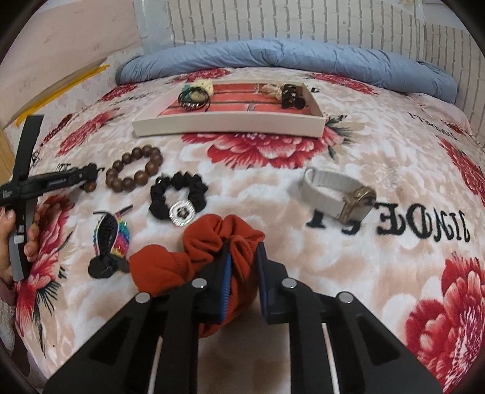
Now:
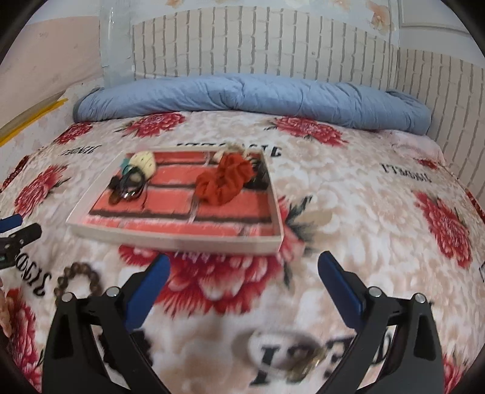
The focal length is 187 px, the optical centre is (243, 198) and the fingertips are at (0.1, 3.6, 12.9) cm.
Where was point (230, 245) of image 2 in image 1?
[283, 120]
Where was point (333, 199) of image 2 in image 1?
[365, 118]
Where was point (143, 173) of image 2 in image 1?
[205, 91]
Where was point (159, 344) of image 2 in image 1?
[217, 189]
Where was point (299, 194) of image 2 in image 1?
[337, 112]
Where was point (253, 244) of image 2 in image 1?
[301, 118]
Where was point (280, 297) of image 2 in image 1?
[327, 162]
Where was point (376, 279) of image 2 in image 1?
[407, 170]
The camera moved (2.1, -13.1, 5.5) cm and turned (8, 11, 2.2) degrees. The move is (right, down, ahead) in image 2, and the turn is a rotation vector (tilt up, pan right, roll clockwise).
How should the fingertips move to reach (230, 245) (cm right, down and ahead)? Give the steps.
In image 1: (283, 120)
Lens distortion: too large to triangulate
Estimated depth: about 21.3 cm
Right of the camera = (x - centre x) * depth / focal length = (230 - 243) * 21.3 / 187 = -1.5 cm
Down from the camera = (y - centre y) * depth / focal length = (245 - 198) * 21.3 / 187 = 5.4 cm
Offset = (right, down, depth) - fingertips = (-1.5, 5.4, 21.3) - (0.1, 3.6, 12.9) = (-1.6, 1.8, 8.4) cm
Is that point where the fingertips would close? no
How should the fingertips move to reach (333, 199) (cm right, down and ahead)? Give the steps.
In image 1: (365, 118)
Lens distortion: too large to triangulate
Estimated depth: about 31.5 cm
Right of the camera: about 16.7 cm
Down from the camera: about 0.2 cm
Offset = (right, down, depth) - fingertips = (16.7, 0.2, 31.5) - (0.1, 3.6, 12.9) = (16.6, -3.4, 18.6) cm
Is that point where the fingertips would close? no
